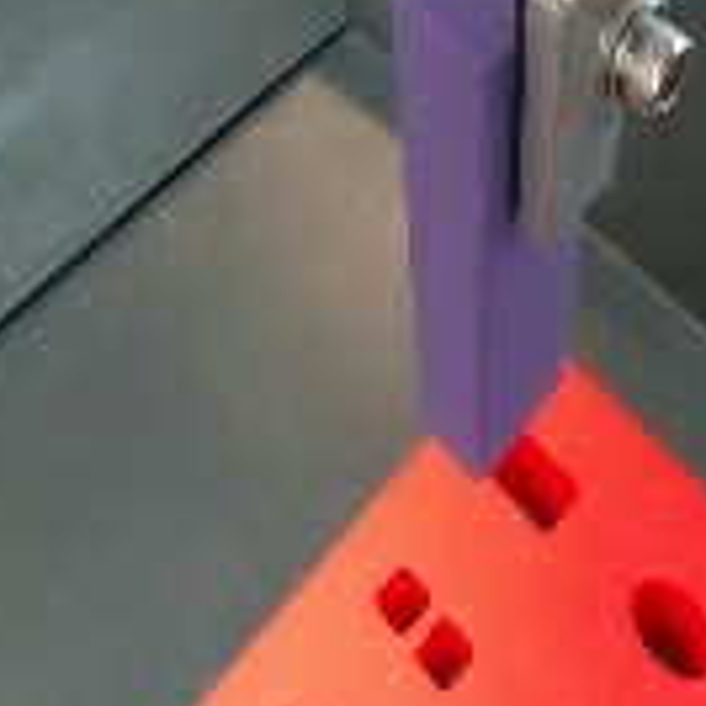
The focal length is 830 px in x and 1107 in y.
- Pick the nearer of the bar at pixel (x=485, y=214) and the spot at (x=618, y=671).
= bar at pixel (x=485, y=214)
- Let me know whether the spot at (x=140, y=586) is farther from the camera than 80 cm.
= no
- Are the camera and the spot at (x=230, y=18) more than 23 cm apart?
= yes
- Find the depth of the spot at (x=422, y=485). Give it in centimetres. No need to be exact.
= 37
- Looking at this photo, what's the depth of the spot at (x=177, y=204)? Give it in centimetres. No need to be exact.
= 54
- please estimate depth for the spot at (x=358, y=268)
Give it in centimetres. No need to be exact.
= 49
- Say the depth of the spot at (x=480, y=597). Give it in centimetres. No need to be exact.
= 35
